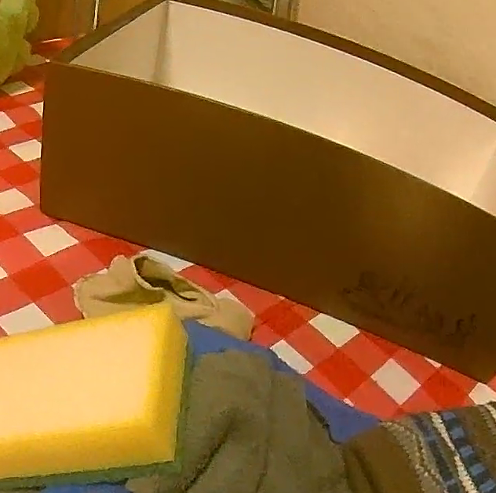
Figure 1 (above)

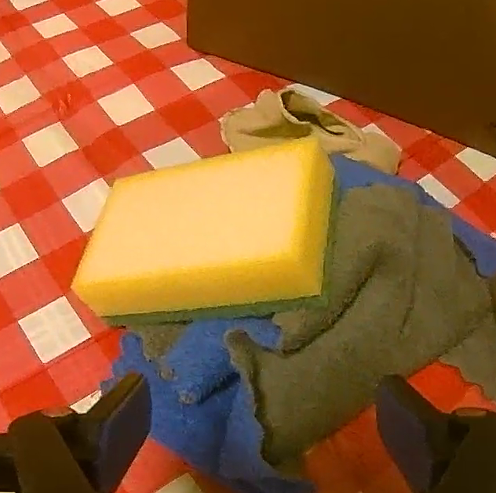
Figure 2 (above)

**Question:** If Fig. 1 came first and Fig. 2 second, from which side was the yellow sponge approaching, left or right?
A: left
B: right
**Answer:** A

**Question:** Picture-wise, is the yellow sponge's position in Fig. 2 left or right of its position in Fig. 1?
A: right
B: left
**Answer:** A

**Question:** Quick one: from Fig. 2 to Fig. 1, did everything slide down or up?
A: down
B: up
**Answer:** A

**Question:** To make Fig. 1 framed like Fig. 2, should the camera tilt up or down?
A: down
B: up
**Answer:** A

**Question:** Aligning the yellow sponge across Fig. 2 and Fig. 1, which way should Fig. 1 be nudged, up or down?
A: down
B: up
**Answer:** B

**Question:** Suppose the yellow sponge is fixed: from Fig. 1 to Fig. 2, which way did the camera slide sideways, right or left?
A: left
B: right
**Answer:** A

